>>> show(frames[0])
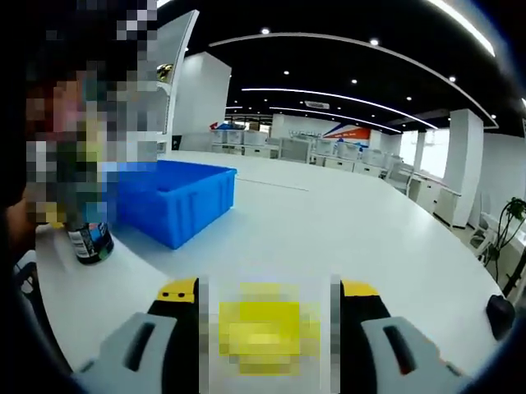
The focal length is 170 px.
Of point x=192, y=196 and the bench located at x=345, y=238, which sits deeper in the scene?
The bench located at x=345, y=238.

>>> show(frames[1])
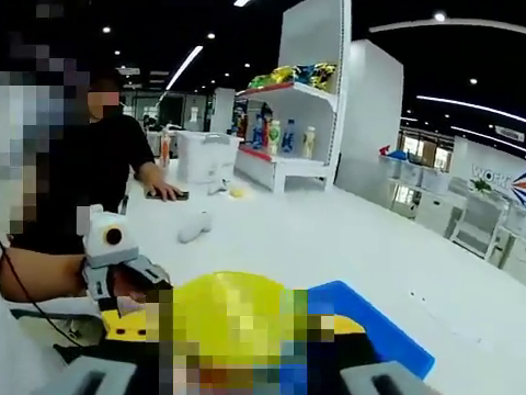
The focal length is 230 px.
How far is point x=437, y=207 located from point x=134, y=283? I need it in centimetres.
244.3 cm.

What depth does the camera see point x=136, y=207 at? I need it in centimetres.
71.8 cm.

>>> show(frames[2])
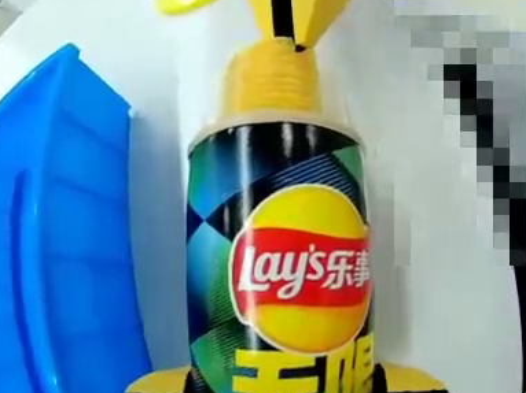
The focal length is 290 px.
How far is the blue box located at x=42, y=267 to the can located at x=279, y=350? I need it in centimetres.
9.2 cm.

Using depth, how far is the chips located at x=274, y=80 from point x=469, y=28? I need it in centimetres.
18.5 cm.

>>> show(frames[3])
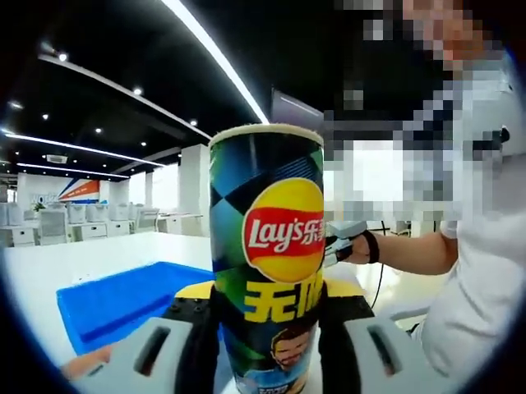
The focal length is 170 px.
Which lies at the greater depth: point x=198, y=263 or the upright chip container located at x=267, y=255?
Point x=198, y=263.

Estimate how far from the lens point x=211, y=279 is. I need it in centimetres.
22.9 cm.

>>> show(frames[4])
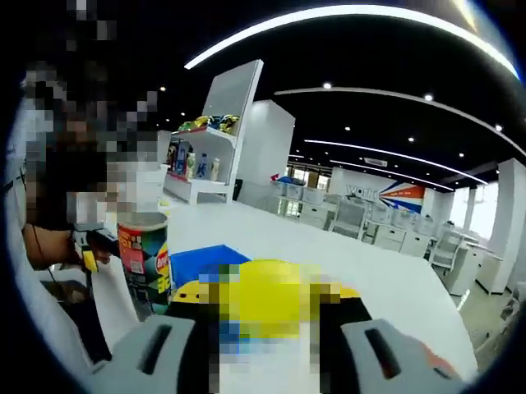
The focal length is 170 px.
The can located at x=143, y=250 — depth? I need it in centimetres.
14.0 cm.

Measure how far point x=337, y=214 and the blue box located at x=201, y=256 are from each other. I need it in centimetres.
225.8 cm.

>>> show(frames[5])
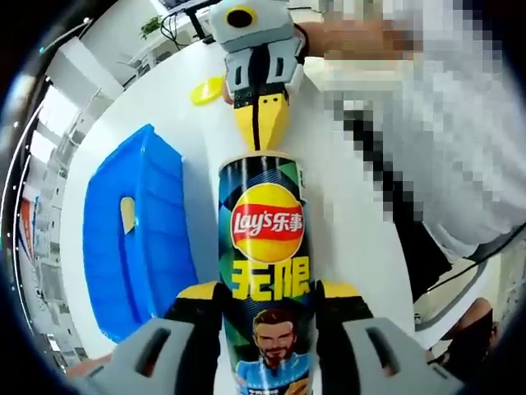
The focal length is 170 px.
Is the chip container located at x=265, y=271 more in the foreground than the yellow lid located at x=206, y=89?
Yes.

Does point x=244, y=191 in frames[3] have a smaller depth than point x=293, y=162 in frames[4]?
Yes.

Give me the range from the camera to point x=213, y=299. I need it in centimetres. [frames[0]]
12.9 cm.

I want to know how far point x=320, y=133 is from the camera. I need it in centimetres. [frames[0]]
512.4 cm.

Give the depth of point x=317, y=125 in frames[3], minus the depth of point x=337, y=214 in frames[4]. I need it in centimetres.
-130.0 cm.

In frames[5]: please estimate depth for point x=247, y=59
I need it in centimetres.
13.7 cm.

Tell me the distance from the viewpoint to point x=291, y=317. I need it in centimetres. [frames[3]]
6.8 cm.

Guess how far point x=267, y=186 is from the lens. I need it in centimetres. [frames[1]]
115.2 cm.

